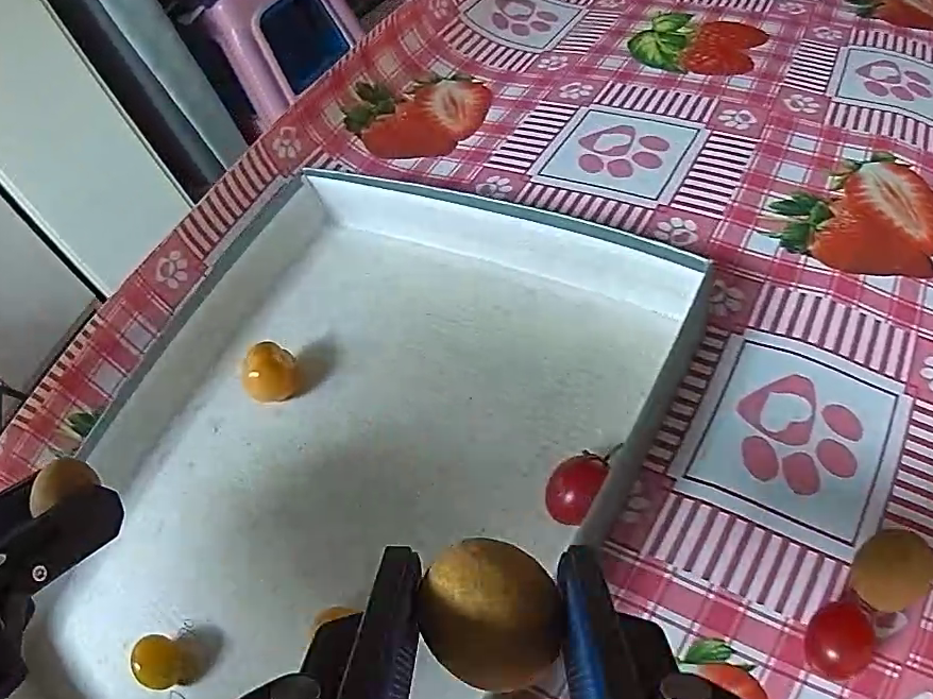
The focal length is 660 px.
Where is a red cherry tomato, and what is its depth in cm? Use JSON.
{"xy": [841, 634], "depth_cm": 15.8}
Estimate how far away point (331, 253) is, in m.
0.320
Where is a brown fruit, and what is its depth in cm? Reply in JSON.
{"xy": [894, 567], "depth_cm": 15.9}
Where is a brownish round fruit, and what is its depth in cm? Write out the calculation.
Location: (492, 615)
Edges: (436, 559), (545, 668)
Apparent size = sqrt((545 - 436)^2 + (668 - 559)^2) = 154 px
True size ≈ 2.7 cm
Distance from the camera = focal length * true size / apparent size = 660 * 2.7 / 154 = 11.6 cm
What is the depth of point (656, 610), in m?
0.194
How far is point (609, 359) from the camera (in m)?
0.244
